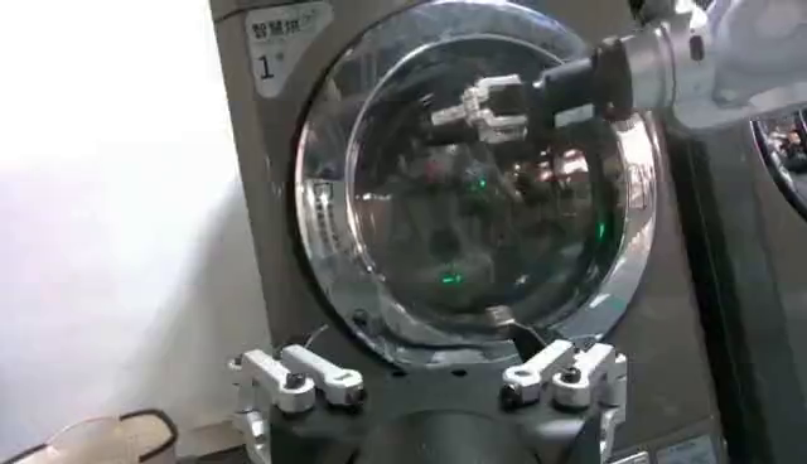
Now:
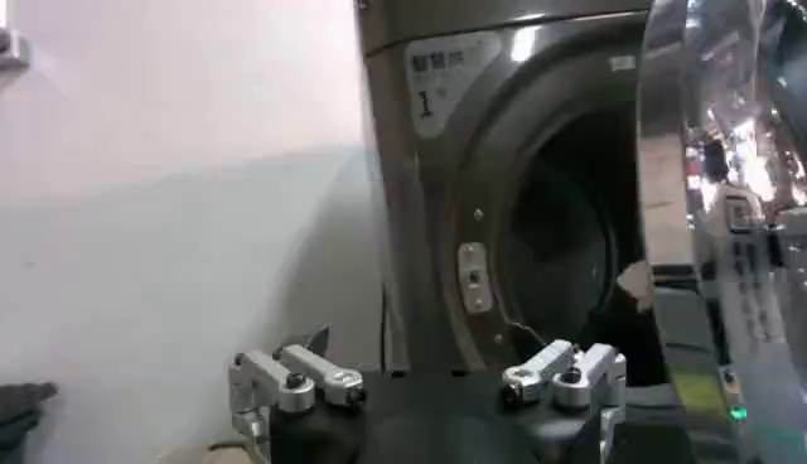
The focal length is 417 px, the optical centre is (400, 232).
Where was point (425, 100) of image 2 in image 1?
[266, 63]
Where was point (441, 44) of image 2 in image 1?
[279, 13]
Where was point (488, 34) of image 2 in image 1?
[321, 4]
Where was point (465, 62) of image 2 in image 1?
[301, 29]
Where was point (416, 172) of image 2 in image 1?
[260, 132]
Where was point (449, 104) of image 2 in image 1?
[287, 67]
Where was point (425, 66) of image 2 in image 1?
[265, 33]
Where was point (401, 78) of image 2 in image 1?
[244, 44]
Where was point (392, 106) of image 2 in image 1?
[238, 71]
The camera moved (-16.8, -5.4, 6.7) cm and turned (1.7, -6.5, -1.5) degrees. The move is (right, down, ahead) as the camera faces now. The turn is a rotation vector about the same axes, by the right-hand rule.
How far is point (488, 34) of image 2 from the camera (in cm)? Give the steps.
In image 1: (321, 4)
Lens distortion: small
Without the rotation = (321, 4) rotated by (-1.7, 6.5, 1.5) degrees = (376, 22)
Shift in x = 376 - 488 = -112 px
Pixels from centre = 376 - 400 = -24 px
Depth = (focal length * move right - pixels from centre * move ahead) / shift = (417 * (-16.8) - (-24) * 6.7) / (-112) = (-7005.6 - (-160.8)) / (-112) = -6844.8 / (-112) = 61.1 cm
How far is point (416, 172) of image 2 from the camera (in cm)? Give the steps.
In image 1: (260, 132)
Lens distortion: small
Without the rotation = (260, 132) rotated by (-1.7, 6.5, 1.5) degrees = (314, 145)
Shift in x = 314 - 416 = -102 px
Pixels from centre = 314 - 400 = -86 px
Depth = (focal length * move right - pixels from centre * move ahead) / shift = (417 * (-16.8) - (-86) * 6.7) / (-102) = (-7005.6 - (-576.2)) / (-102) = -6429.4 / (-102) = 63.0 cm
